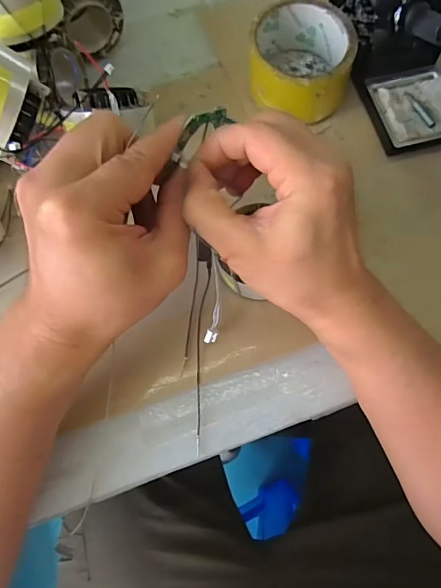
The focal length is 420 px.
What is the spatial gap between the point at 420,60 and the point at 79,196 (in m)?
0.338

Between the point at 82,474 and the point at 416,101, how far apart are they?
39.3 centimetres

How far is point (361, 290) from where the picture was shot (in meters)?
0.243

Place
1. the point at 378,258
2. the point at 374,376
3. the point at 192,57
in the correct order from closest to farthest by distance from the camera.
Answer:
the point at 374,376 → the point at 378,258 → the point at 192,57

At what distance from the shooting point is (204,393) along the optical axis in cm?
30.6

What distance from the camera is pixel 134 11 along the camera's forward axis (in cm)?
42.7

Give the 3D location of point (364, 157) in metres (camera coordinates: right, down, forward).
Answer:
(0.125, -0.117, 0.370)

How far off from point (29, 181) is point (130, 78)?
232 mm

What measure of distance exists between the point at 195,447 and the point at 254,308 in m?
0.109

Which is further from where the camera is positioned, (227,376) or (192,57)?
(192,57)

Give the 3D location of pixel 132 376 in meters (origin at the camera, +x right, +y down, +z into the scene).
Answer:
(-0.064, 0.061, 0.313)

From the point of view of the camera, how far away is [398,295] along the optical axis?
0.332 m

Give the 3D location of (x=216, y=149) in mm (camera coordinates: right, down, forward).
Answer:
(-1, -81, 250)

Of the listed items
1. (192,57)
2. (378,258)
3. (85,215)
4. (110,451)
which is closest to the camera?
(85,215)

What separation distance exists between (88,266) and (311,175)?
0.118 m

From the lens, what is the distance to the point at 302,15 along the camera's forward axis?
1.221 feet

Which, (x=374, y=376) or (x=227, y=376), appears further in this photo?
(x=227, y=376)

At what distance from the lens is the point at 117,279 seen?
0.221m

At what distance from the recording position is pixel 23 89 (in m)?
0.278

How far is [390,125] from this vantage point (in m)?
0.356

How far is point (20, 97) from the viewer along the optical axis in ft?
0.912

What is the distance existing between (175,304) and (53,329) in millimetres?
112

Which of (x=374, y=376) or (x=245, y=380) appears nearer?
(x=374, y=376)
